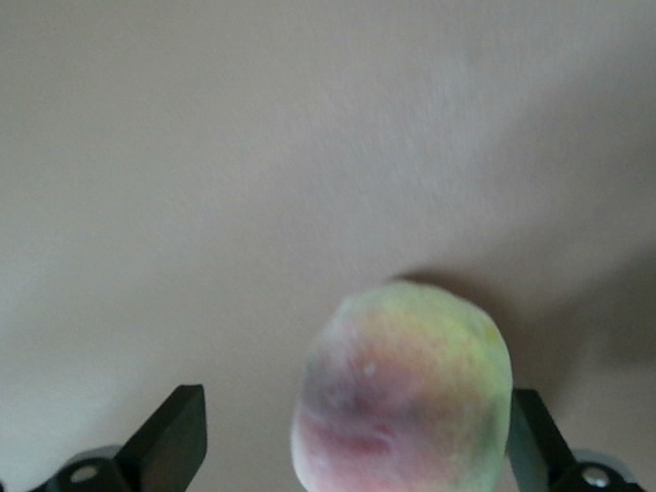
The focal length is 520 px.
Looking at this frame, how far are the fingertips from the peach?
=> 2.3 cm
